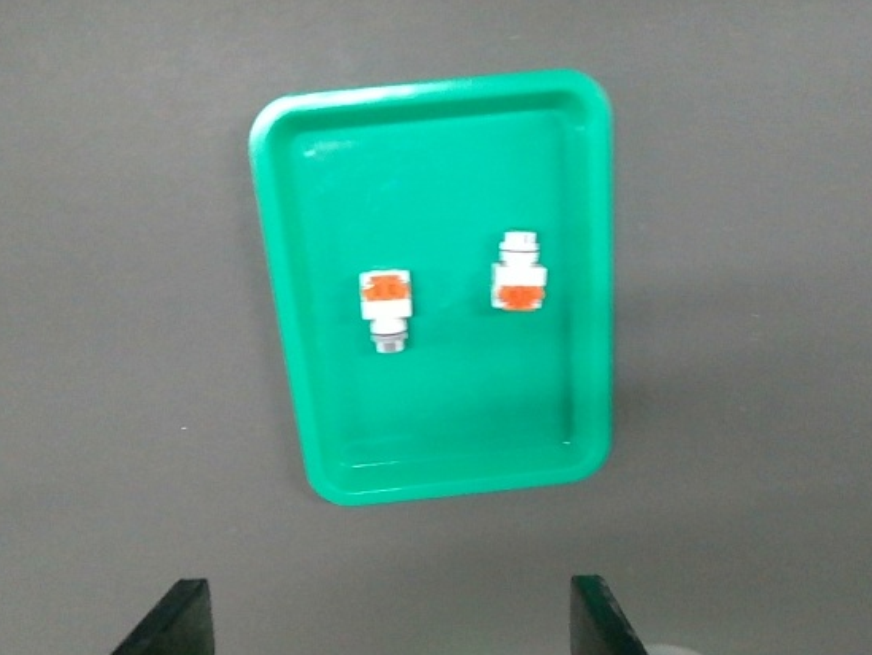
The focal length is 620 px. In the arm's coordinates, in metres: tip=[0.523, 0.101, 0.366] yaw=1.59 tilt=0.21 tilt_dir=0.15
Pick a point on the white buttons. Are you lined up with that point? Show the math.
White buttons: at (381, 309)
Going straight down, the gripper lands at: (406, 333)
Error right in the image ≈ -0.019 m
Error up in the image ≈ 0.021 m
Image right, in the arm's axes = (cos(yaw), sin(yaw)) = (cos(1.59), sin(1.59)) = (-0.019, 1.000)
Image up, in the arm's axes = (-sin(yaw), cos(yaw)) = (-1.000, -0.019)
Move = error right · image right + error up · image up = -0.019 · (-0.019, 1.000) + 0.021 · (-1.000, -0.019) = (-0.021, -0.019) m
Target = tip + move = (0.523, 0.101) + (-0.021, -0.019) = (0.502, 0.082) m
Distance to move = √((-0.021)² + (-0.019)²) = 0.028 m
Lined up (within 0.02 m)? 0.028 ≥ 0.02, so no
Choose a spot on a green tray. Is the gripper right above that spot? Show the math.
Green tray: at (443, 425)
Going straight down, the gripper lands at: (406, 333)
Error right in the image ≈ 0.030 m
Error up in the image ≈ -0.090 m
Image right, in the arm's axes = (cos(yaw), sin(yaw)) = (cos(1.59), sin(1.59)) = (-0.019, 1.000)
Image up, in the arm's axes = (-sin(yaw), cos(yaw)) = (-1.000, -0.019)
Move = error right · image right + error up · image up = 0.030 · (-0.019, 1.000) + (-0.090) · (-1.000, -0.019) = (0.089, 0.032) m
Target = tip + move = (0.523, 0.101) + (0.089, 0.032) = (0.612, 0.133) m
Distance to move = √(0.089² + 0.032²) = 0.095 m
Lined up (within 0.02 m)? 0.095 ≥ 0.02, so no
